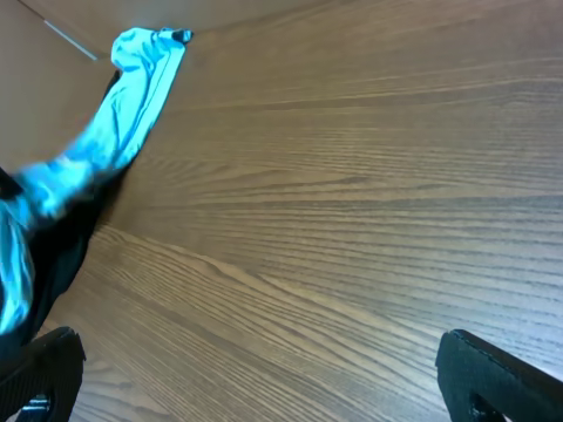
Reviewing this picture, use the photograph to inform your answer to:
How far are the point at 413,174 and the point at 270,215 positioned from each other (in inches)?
5.98

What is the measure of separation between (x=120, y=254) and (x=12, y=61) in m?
0.61

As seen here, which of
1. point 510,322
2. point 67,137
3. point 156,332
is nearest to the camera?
point 510,322

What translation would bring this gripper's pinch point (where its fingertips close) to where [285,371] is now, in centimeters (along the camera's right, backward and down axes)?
(0.9, -24.1, 10.7)

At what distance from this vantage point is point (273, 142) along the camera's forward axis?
46.1cm

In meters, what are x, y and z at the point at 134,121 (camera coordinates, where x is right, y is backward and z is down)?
(-0.256, -0.644, -0.156)

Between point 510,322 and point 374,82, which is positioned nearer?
point 510,322

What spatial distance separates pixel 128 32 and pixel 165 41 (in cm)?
11.2

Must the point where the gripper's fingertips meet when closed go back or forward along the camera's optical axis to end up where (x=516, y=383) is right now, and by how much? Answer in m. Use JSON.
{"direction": "back", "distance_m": 0.025}

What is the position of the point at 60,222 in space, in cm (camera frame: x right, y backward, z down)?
(-38.0, -62.9, 1.9)

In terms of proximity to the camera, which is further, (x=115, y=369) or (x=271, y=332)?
(x=115, y=369)

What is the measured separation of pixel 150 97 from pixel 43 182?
0.762ft

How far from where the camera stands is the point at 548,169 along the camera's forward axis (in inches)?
11.60

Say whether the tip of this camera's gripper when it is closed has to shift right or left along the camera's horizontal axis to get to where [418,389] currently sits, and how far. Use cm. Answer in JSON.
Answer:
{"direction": "right", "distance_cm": 10.4}

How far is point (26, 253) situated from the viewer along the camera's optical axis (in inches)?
21.03

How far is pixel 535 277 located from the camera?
0.27 meters

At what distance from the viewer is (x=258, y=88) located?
51.8 cm

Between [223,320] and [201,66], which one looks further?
[201,66]

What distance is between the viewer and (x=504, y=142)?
320 mm

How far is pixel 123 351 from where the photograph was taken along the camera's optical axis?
1.481 feet

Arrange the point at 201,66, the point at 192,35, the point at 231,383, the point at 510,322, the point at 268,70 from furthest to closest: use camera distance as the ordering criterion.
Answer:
the point at 192,35 > the point at 201,66 > the point at 268,70 > the point at 231,383 > the point at 510,322

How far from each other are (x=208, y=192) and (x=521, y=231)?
1.108 feet

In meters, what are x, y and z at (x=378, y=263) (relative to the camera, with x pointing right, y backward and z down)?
(0.083, -0.333, 0.045)

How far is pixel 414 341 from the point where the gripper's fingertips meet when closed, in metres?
0.23

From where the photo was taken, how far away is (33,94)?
852 mm

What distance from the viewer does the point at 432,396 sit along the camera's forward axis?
0.27m

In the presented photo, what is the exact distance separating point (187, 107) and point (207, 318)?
34.7cm
